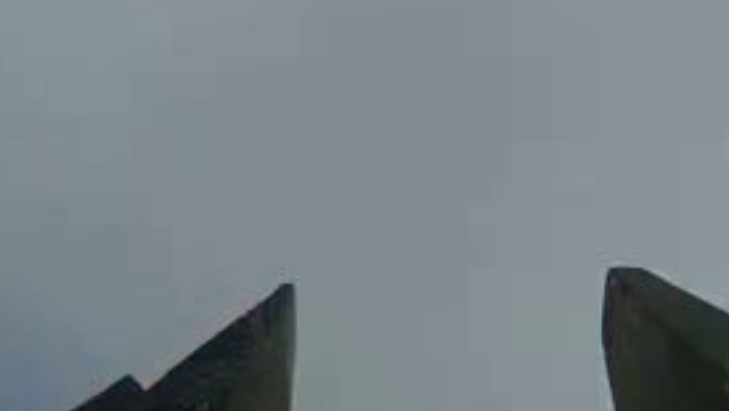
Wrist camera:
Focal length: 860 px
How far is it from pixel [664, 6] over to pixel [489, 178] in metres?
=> 0.06
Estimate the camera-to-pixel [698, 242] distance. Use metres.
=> 0.22
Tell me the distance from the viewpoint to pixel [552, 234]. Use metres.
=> 0.22
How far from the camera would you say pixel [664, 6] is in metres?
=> 0.21
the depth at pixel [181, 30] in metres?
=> 0.19
